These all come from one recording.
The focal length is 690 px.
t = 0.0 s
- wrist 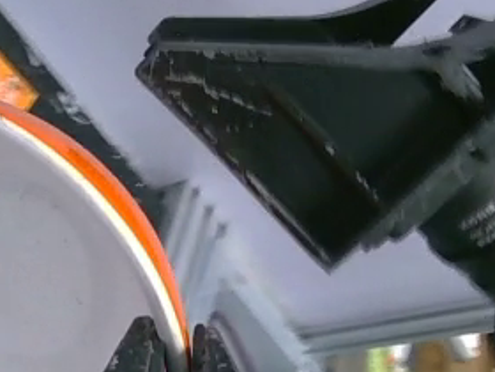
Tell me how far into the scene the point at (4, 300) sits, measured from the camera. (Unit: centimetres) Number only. 16.0
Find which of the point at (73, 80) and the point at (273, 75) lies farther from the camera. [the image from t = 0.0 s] point at (73, 80)
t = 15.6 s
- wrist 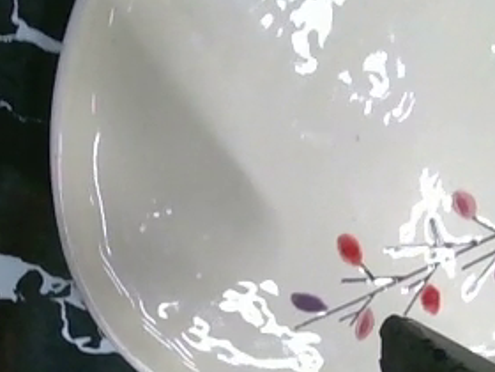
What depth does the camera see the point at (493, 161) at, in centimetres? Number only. 20.4
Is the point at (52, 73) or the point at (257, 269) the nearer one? point at (52, 73)
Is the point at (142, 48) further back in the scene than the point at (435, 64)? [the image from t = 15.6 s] No
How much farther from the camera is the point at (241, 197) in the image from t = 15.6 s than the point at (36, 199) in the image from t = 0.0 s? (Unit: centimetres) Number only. 3.1
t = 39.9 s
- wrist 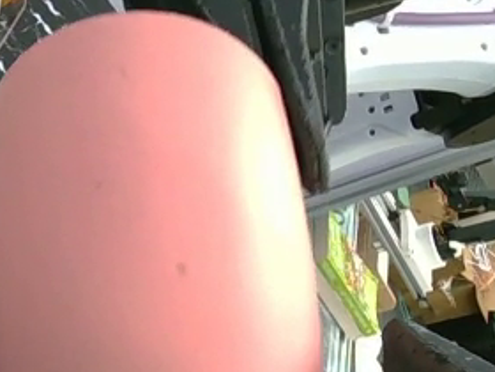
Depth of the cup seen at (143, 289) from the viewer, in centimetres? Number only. 10.6
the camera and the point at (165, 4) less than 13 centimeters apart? No
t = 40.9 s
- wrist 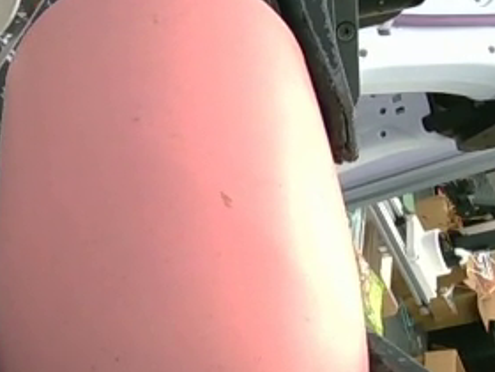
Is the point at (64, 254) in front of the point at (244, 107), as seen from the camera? Yes
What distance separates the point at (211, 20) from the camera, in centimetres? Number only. 13.9
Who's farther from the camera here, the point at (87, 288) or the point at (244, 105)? point at (244, 105)
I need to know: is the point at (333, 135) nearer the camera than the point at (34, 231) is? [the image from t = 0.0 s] No
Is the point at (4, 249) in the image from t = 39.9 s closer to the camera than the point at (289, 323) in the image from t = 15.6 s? Yes
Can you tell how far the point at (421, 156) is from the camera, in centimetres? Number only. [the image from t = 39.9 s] 98.4
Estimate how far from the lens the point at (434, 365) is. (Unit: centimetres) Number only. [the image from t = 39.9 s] 12.1
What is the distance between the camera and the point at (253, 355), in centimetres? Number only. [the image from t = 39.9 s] 10.6
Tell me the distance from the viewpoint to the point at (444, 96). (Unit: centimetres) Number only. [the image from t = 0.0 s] 19.6
